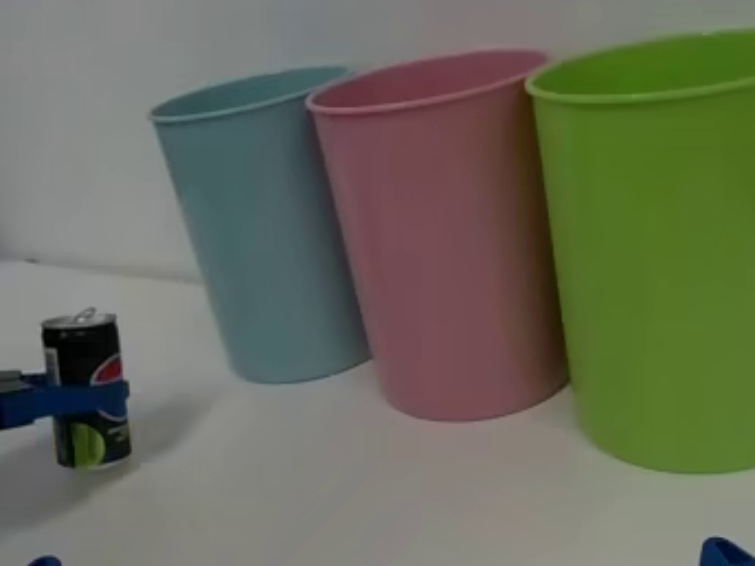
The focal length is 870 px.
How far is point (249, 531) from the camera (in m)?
0.507
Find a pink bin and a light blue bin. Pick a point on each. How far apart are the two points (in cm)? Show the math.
Pink bin: pixel (440, 198), depth ≈ 49.7 cm
Light blue bin: pixel (249, 178), depth ≈ 59.9 cm
Offset in the image plane ≈ 12.8 cm
Depth offset = 59.9 - 49.7 = 10.2 cm
Total distance = sqrt(offset in the image plane^2 + depth offset^2) = sqrt(12.8^2 + 10.2^2) = 16.4 cm
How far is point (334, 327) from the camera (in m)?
0.669
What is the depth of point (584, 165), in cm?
42.2
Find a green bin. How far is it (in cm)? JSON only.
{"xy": [692, 222], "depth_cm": 40.1}
